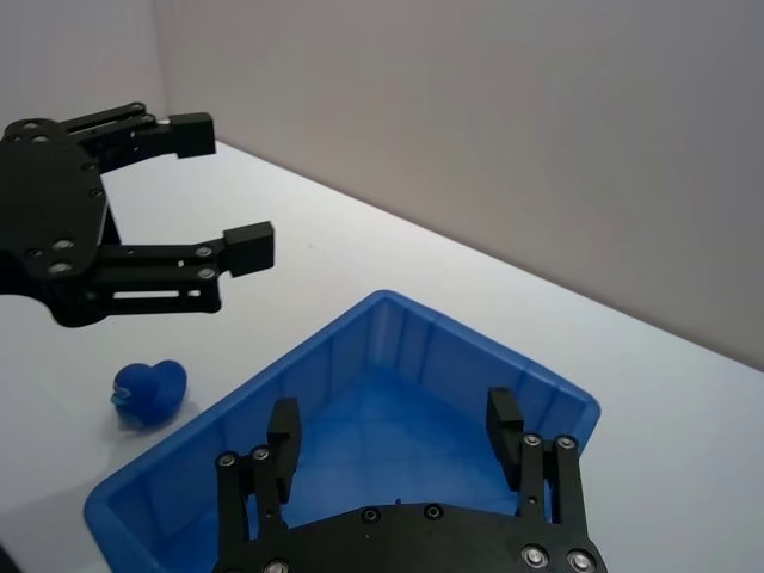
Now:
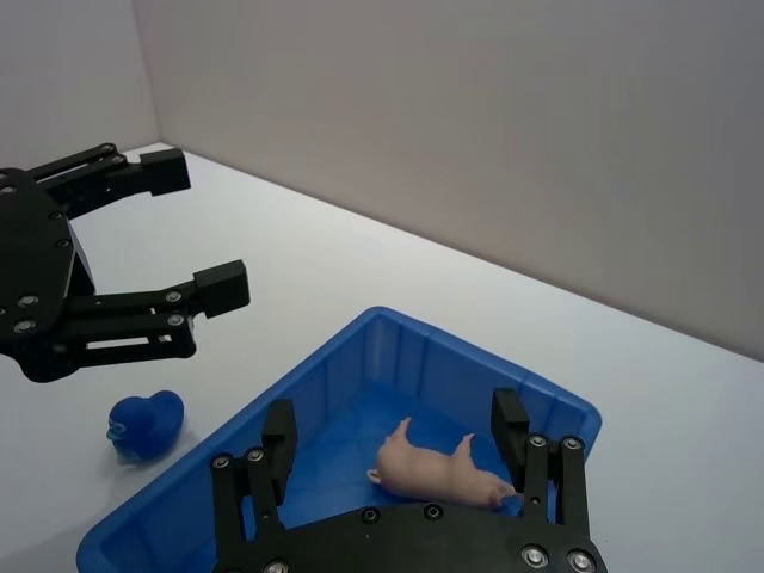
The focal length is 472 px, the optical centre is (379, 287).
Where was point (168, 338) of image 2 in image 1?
[196, 293]
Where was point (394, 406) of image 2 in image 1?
[396, 389]
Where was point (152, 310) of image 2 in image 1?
[180, 264]
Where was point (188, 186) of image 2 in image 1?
[212, 152]
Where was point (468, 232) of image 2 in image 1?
[473, 225]
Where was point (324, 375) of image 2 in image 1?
[329, 353]
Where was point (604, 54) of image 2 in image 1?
[621, 55]
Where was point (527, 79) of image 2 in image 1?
[542, 75]
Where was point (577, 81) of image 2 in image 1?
[592, 81]
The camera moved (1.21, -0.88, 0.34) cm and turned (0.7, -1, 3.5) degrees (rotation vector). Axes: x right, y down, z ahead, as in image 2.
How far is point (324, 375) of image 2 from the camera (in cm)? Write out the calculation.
Same point in image 1: (329, 353)
Lens distortion: small
With the camera's turn undone = (329, 353) rotated by (-0.7, 1, -3.5) degrees = (342, 361)
Shift in x = 342 - 324 = 18 px
Pixels from centre = 342 - 379 = -37 px
Depth = (focal length · move right - pixels from centre · move ahead) / shift = (472 · 1.21 - (-37) · 0.34) / 18 = (571.12 - (-12.58)) / 18 = 583.7 / 18 = 32.4 cm
